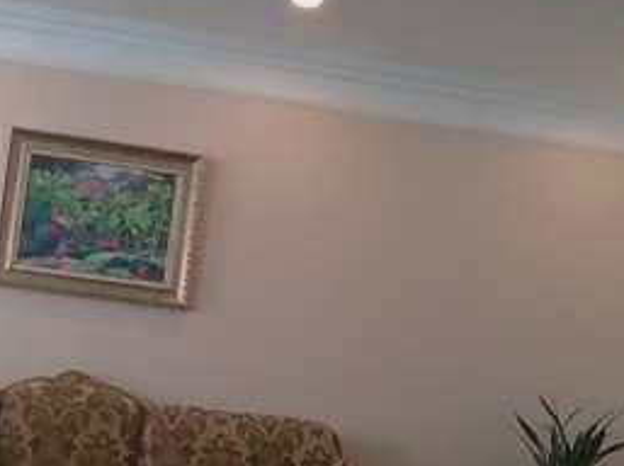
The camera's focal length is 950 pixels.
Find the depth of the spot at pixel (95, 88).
The camera is 3.91 m from the spot at pixel (95, 88).

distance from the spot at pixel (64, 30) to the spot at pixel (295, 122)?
Somewhere around 1.02 m.

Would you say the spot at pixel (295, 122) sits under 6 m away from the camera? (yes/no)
Yes

